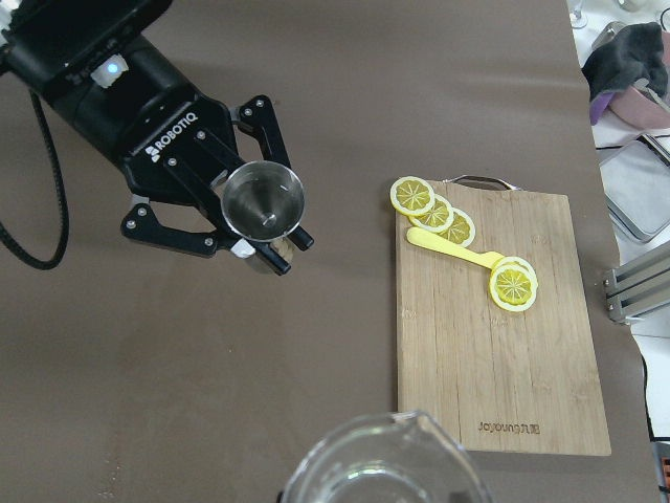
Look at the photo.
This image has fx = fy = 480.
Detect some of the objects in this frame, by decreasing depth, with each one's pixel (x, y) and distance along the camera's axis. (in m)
dark gray cloth: [635, 52], 0.843 m
yellow lemon slice: [409, 195], 0.615 m
yellow lemon slice: [441, 215], 0.607 m
yellow lemon slice: [461, 232], 0.605 m
yellow lemon slice: [511, 287], 0.580 m
wooden cutting board: [495, 378], 0.544 m

